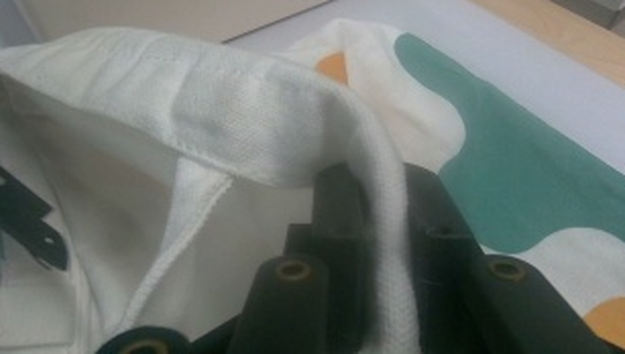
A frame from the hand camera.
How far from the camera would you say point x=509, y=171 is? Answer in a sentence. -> Relative to the camera, point x=509, y=171 sits at a depth of 25.7 cm.
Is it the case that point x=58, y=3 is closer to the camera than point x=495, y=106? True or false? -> True.
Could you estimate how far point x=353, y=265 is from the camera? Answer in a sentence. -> The camera sees point x=353, y=265 at a depth of 7.6 cm.
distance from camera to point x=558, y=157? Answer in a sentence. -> The depth at point x=558, y=157 is 26.5 cm.
